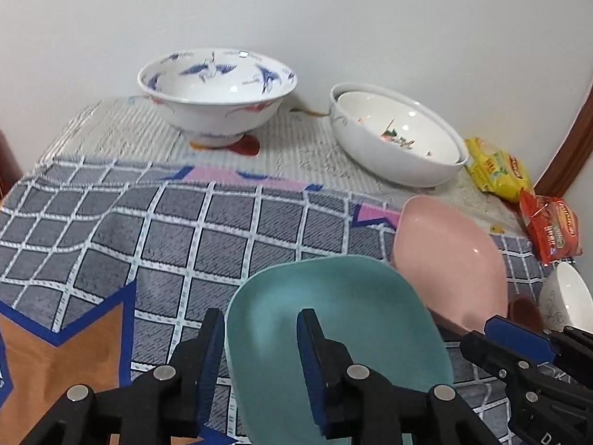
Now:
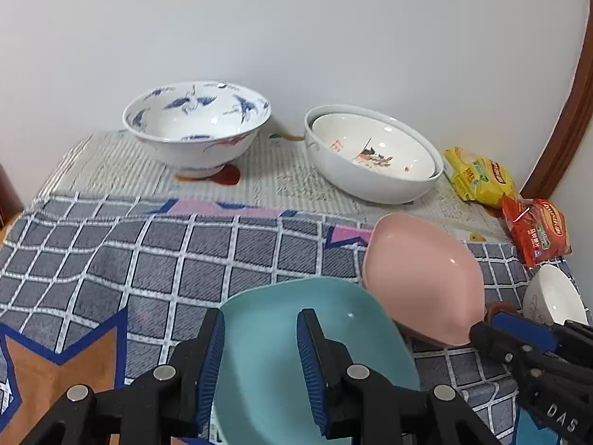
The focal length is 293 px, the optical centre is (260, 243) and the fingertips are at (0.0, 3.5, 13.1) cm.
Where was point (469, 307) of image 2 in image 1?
[493, 298]
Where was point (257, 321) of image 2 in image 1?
[283, 301]
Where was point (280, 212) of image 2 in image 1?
[305, 186]
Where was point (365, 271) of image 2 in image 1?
[395, 252]
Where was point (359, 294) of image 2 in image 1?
[390, 275]
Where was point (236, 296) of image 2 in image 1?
[258, 273]
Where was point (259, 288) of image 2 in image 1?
[283, 265]
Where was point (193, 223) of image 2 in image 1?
[212, 192]
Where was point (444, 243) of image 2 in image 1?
[469, 231]
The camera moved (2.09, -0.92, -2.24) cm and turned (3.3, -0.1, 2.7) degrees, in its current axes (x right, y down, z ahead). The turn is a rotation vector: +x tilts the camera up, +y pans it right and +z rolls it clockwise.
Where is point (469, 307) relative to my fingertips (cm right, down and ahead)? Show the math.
Same point in image 1: (493, 298)
Lens distortion: too large to triangulate
Estimated depth ≈ 23.8 cm
Right of the camera ≈ 21.3 cm
Down from the camera ≈ 6.5 cm
From the fingertips = (right, down, depth) - fingertips = (21.3, 6.5, 23.8) - (0.0, 3.5, 13.1) = (21.3, 3.0, 10.7) cm
Between the fingers? no
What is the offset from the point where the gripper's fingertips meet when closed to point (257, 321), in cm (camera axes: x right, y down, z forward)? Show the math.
Same point in image 1: (283, 301)
Lens distortion: small
With the camera's turn undone = (283, 301) rotated by (-3.3, 0.1, -2.7) degrees = (287, 318)
Shift in x = 287 - 257 = 30 px
Pixels from centre = 287 - 260 = 27 px
Depth = (focal length · move right - pixels from centre · move ahead) / shift = (293 · 2.09 - 27 · (-2.24)) / 30 = (612.37 - (-60.48)) / 30 = 672.85 / 30 = 22.4 cm
Right of the camera ≈ -0.3 cm
Down from the camera ≈ 6.1 cm
From the fingertips = (right, down, depth) - fingertips = (-0.3, 6.1, 22.4) - (0.0, 3.5, 13.1) = (-0.3, 2.6, 9.3) cm
Between the fingers? no
